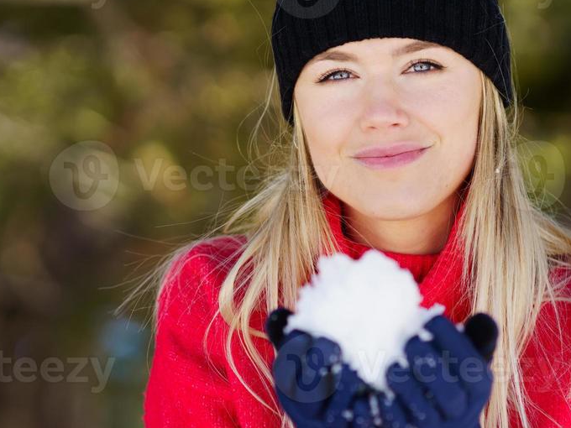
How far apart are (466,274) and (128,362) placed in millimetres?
9243

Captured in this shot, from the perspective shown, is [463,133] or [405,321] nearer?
[405,321]

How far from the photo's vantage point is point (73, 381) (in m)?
10.4

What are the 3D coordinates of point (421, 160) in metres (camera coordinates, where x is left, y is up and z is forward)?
(-0.28, 0.11, 2.41)

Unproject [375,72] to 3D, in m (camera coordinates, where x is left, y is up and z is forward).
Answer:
(-0.19, 0.30, 2.50)

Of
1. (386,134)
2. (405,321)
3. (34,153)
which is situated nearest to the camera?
(405,321)

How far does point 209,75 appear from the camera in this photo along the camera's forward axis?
7.49 metres

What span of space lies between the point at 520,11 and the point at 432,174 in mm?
4996

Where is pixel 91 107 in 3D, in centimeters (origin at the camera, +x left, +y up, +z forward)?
(130, 72, 811)

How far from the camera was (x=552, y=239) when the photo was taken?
2748mm

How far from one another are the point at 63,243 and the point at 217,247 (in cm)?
795

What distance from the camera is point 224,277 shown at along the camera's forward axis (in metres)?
2.75

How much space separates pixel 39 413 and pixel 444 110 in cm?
898

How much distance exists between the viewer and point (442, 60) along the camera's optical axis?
99.2 inches

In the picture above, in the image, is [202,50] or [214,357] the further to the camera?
[202,50]

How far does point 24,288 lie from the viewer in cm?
995

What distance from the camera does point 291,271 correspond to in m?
2.66

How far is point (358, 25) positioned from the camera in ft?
8.23

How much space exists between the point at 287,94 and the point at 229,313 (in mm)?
562

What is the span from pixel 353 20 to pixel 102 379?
25.8 feet

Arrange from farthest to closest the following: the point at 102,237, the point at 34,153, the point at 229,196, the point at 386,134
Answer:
1. the point at 102,237
2. the point at 34,153
3. the point at 229,196
4. the point at 386,134

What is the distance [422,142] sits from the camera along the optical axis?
2417 millimetres
